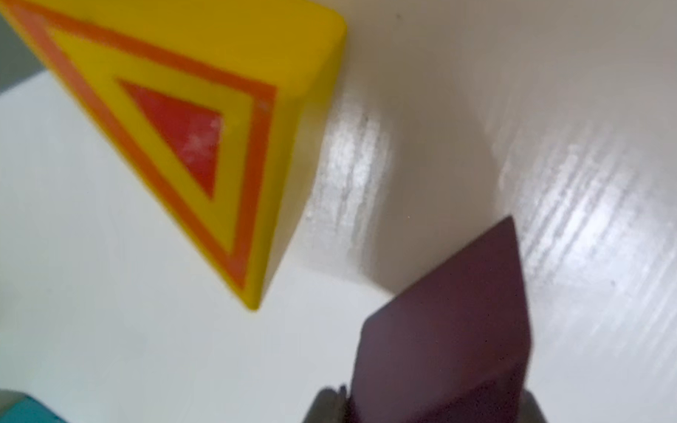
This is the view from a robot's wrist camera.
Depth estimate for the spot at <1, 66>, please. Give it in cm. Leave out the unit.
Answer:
8.0
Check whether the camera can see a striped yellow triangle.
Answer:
Yes.
